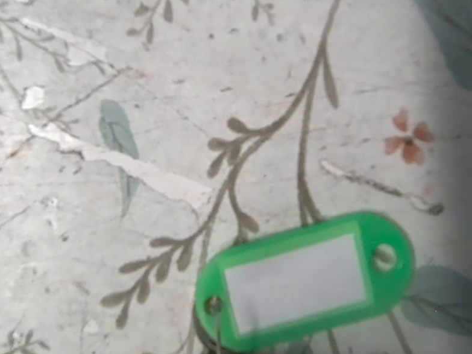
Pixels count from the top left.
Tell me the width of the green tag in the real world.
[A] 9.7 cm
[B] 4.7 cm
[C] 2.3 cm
[C] 2.3 cm
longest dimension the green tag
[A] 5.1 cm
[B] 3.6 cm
[A] 5.1 cm
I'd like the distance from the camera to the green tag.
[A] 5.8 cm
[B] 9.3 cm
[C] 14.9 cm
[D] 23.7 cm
[B] 9.3 cm
